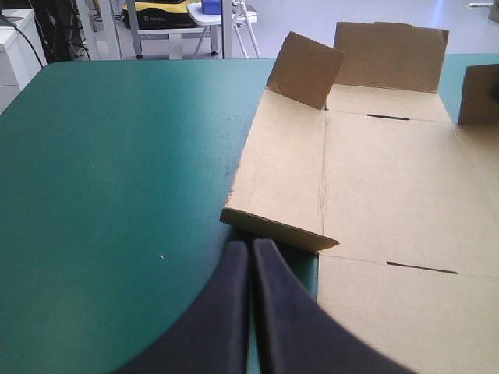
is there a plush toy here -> No
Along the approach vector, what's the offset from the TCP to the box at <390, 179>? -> 31.5 cm
